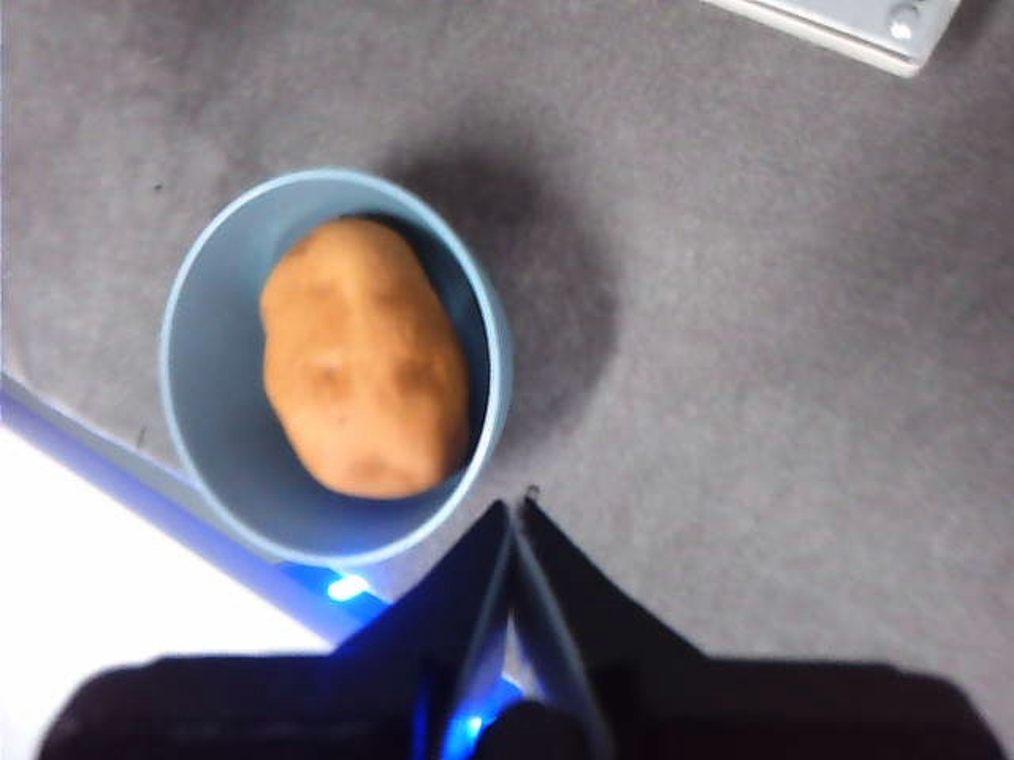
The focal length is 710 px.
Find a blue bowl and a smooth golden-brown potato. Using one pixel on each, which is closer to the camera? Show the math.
Blue bowl: pixel (230, 442), depth ~ 25.5 cm
Smooth golden-brown potato: pixel (365, 360), depth ~ 21.9 cm
Compare the depths: 21.9 < 25.5
Answer: smooth golden-brown potato
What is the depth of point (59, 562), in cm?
35.5
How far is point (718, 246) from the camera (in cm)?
23.5
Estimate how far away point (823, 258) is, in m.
0.23
